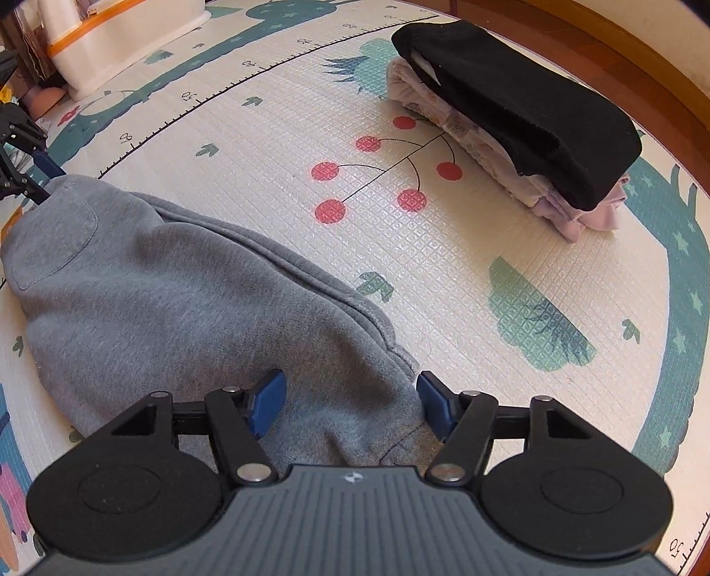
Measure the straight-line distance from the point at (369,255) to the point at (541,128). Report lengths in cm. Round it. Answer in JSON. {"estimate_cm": 15}
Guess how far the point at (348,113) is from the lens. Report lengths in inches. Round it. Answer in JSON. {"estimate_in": 12}
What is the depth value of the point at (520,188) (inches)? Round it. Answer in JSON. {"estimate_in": 9}
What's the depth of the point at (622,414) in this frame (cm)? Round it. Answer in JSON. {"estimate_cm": 18}
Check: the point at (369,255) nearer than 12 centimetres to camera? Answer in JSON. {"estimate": false}
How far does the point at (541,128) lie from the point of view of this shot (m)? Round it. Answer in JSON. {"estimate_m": 0.17}
